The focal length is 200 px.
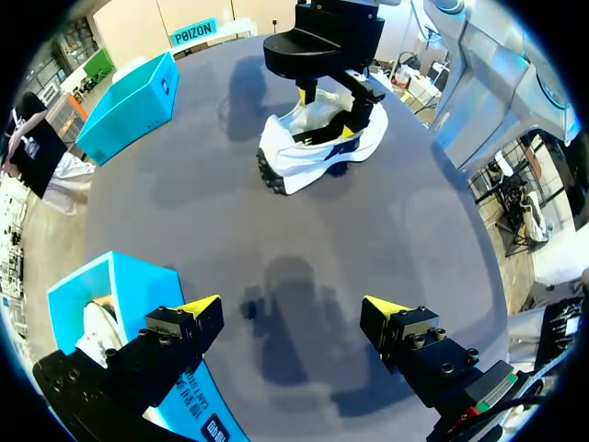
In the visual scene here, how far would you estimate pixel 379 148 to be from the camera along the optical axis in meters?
0.351

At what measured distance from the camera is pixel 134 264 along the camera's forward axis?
17.2 cm

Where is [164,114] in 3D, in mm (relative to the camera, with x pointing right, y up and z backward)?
(-341, 294, -369)

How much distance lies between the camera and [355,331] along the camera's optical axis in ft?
0.797

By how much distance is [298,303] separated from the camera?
259mm

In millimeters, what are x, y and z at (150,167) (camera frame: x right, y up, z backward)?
(-327, 134, -345)

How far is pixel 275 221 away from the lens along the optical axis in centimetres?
30.0

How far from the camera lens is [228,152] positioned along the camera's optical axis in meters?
0.347

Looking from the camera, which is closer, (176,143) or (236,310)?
(236,310)

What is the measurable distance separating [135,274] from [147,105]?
43.1 centimetres

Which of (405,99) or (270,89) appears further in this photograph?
(405,99)

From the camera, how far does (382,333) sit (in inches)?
3.07

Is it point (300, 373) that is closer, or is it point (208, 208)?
point (300, 373)

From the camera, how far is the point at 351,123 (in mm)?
230

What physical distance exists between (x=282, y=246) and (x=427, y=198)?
0.293 m

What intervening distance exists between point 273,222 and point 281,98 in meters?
0.329

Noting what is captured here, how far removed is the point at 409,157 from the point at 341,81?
0.259 meters

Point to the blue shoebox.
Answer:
(121, 286)
